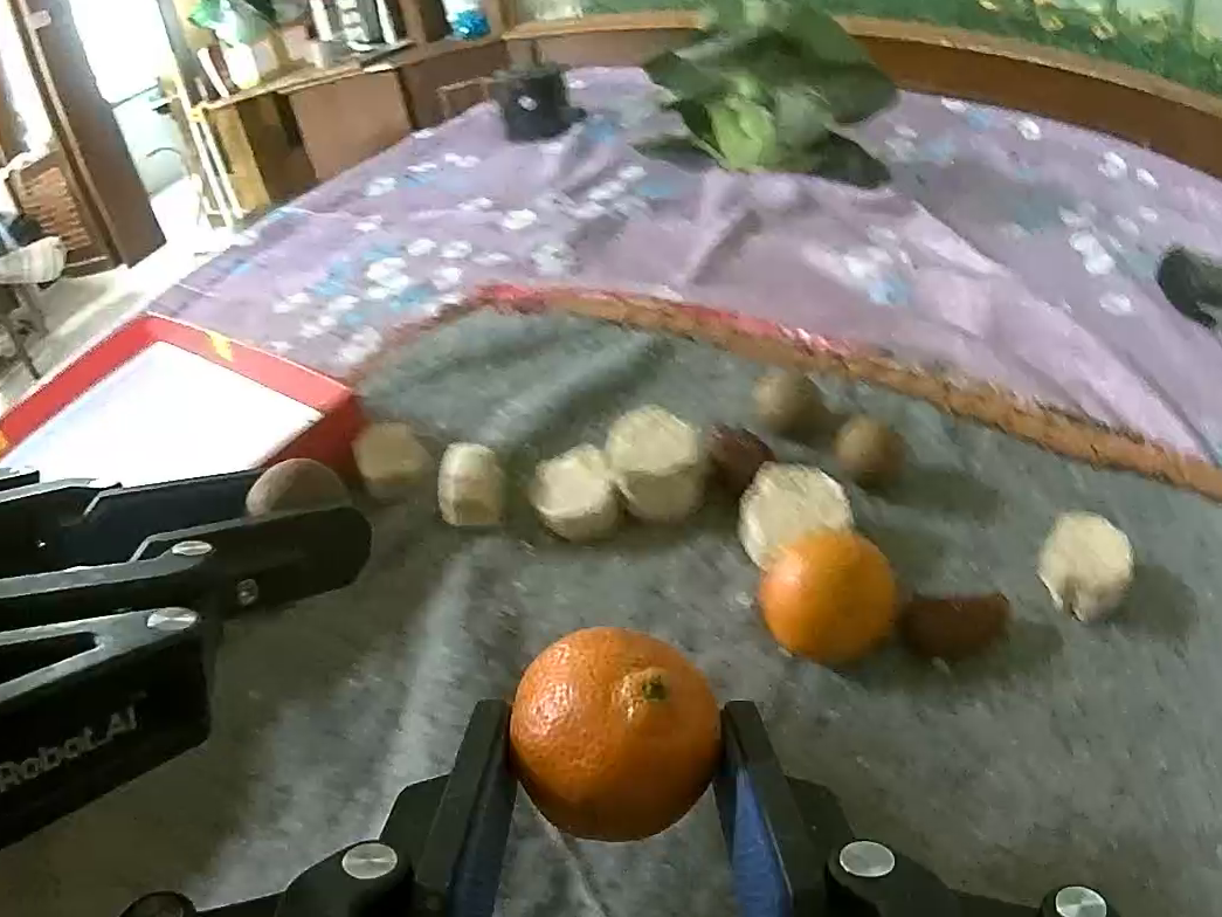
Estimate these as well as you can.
The span of the orange at (611, 715) from edge to edge is 1.2 in.
Of the orange at (611, 715) and the green leafy plant at (767, 82), the more distant from the viewpoint is the green leafy plant.
The camera is separated from the purple flowered cloth at (1014, 240) by 12.9 in.
